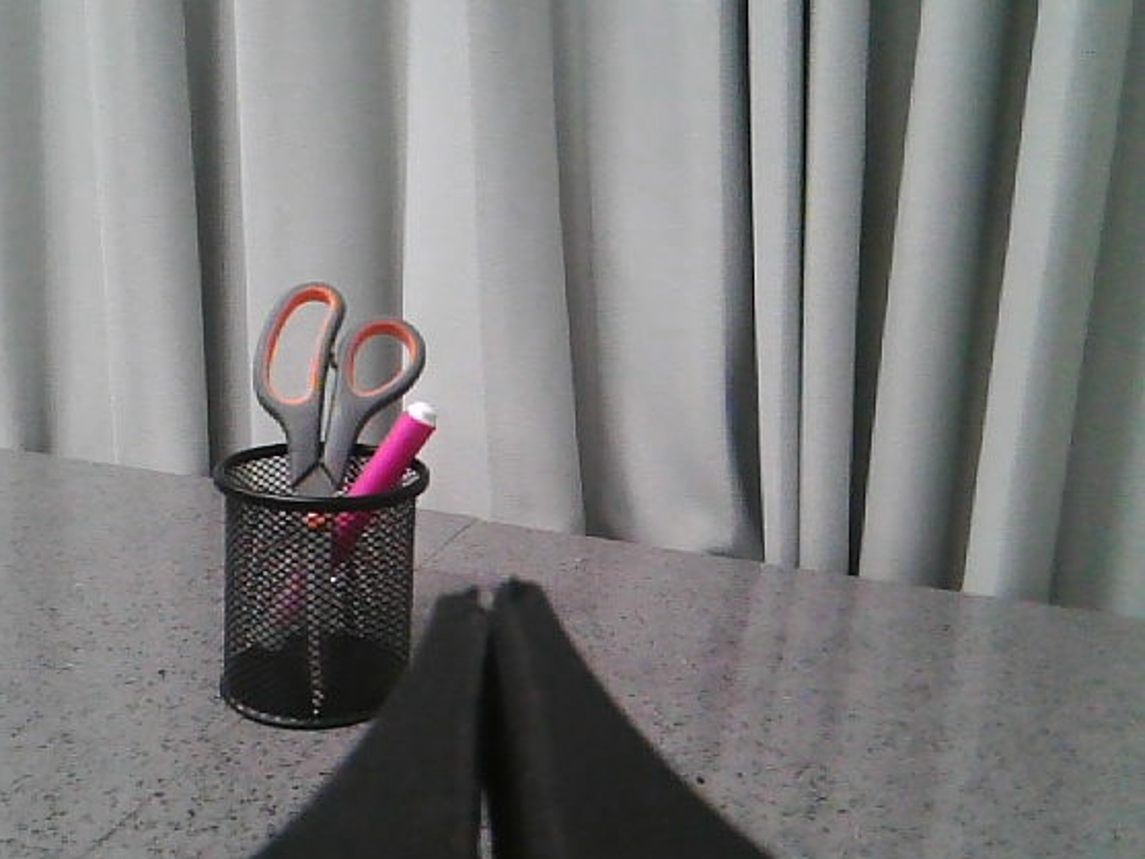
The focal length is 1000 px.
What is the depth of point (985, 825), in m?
0.36
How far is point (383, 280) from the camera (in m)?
0.71
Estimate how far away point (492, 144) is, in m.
0.63
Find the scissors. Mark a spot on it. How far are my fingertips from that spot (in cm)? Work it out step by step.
Where the fingertips would meet: pixel (500, 663), depth ≈ 11.7 cm
Scissors: pixel (319, 442), depth ≈ 46.4 cm
Forward = object depth - fingertip depth = 46.4 - 11.7 = 34.7 cm
Right of the fingertips ≈ -8.2 cm
Down from the fingertips ≈ -0.7 cm
Straight-line distance = √(forward² + right² + down²) = √(34.7² + (-8.2)² + (-0.7)²) = 35.7 cm
